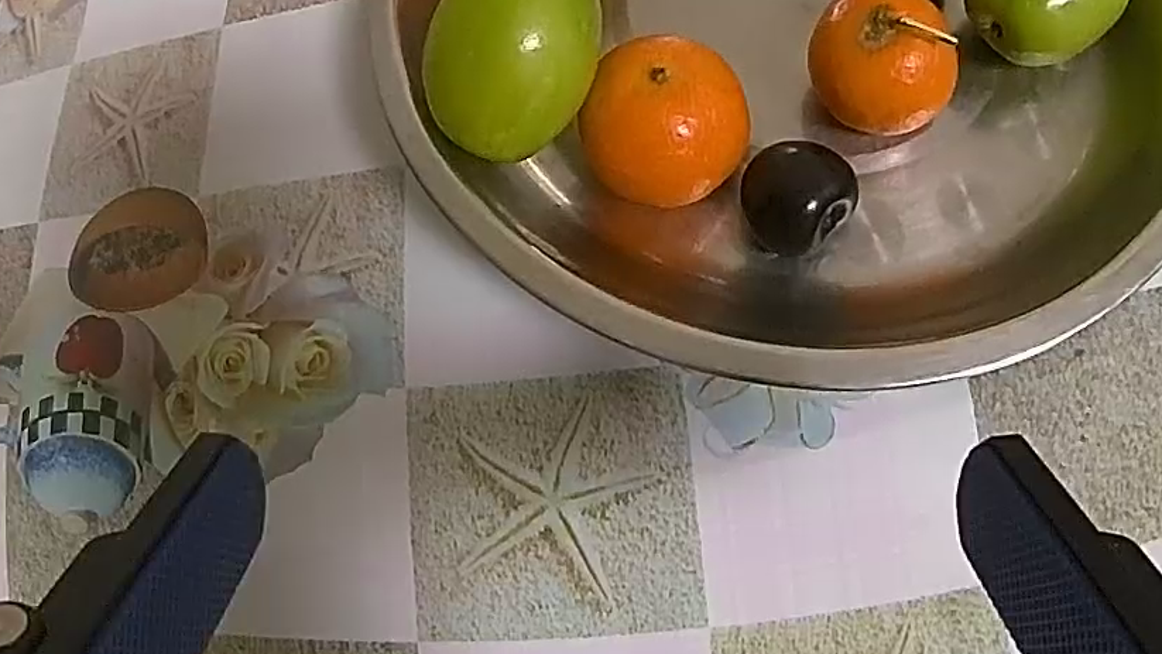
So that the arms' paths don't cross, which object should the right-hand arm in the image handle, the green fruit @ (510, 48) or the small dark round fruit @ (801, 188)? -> the small dark round fruit
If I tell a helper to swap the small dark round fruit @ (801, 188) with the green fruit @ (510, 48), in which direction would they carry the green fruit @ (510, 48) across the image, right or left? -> right
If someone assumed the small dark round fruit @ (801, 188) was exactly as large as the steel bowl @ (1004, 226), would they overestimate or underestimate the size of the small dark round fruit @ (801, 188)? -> overestimate
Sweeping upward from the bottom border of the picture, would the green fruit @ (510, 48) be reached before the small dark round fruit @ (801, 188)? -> no
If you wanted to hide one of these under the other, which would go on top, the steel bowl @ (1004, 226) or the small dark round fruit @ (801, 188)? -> the steel bowl
